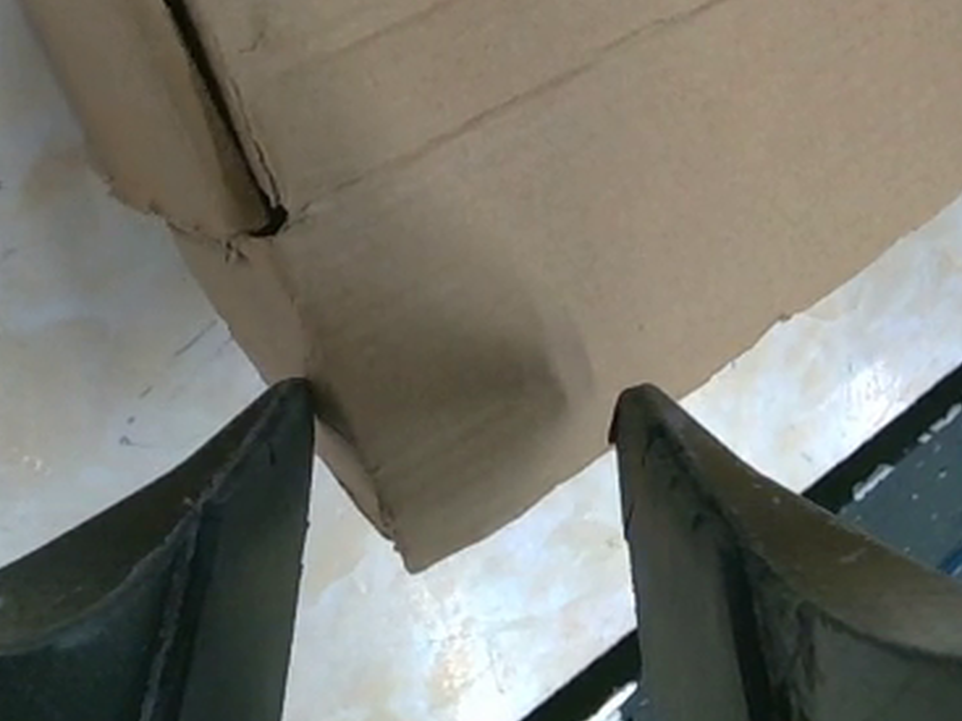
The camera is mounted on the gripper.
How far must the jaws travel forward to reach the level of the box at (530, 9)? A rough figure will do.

~4 cm

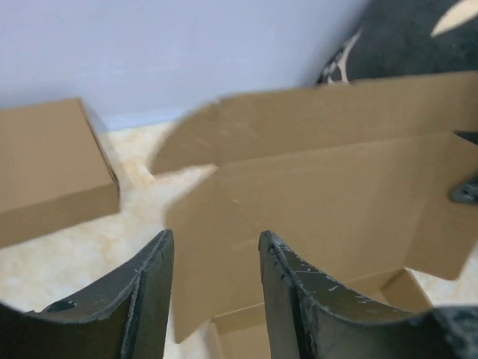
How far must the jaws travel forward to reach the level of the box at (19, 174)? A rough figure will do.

~21 cm

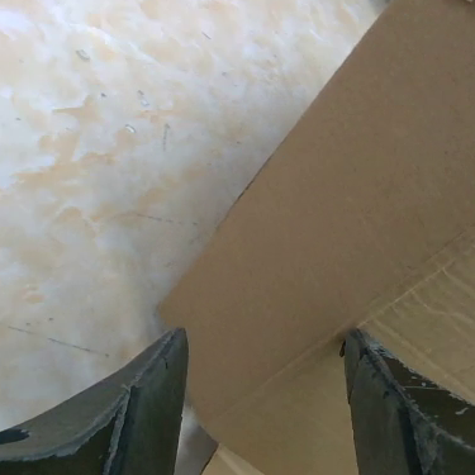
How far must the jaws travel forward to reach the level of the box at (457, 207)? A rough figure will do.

~2 cm

